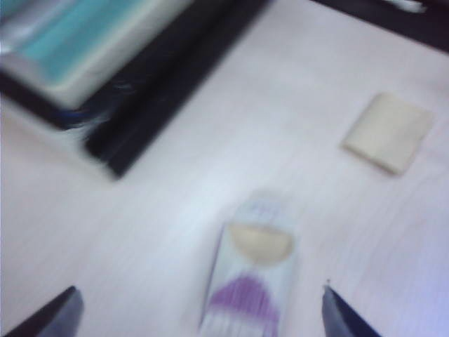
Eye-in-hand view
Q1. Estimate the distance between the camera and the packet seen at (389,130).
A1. around 276 mm

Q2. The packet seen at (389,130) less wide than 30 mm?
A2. no

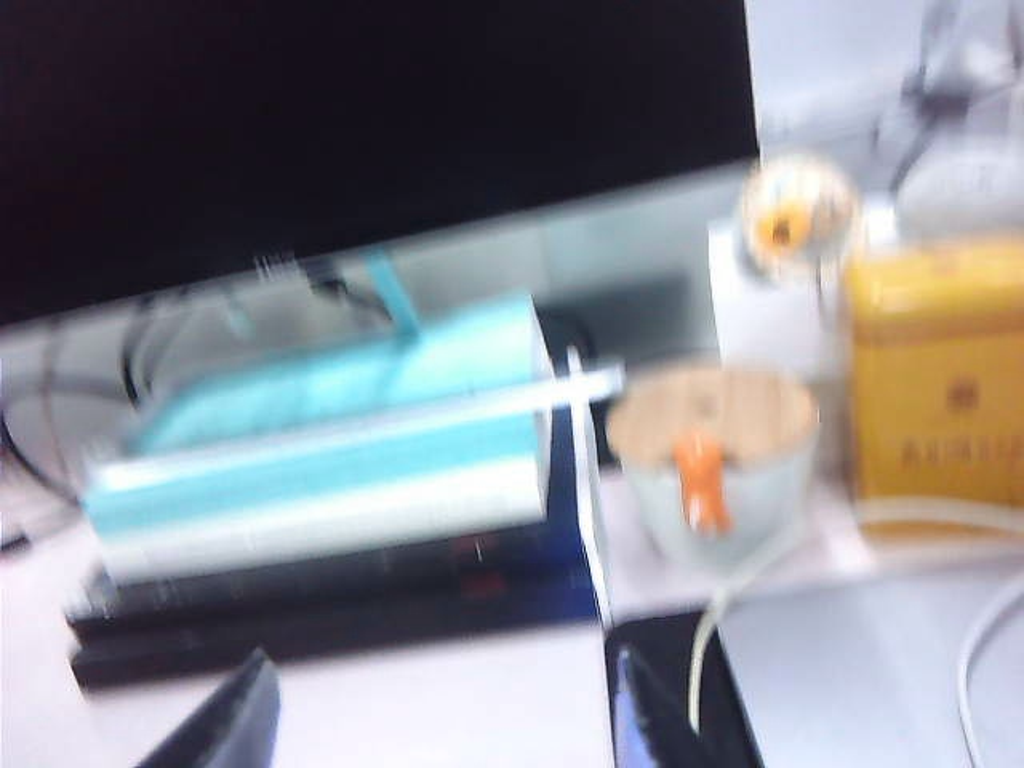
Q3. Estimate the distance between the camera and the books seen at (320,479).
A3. around 394 mm

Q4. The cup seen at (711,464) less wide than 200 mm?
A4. yes

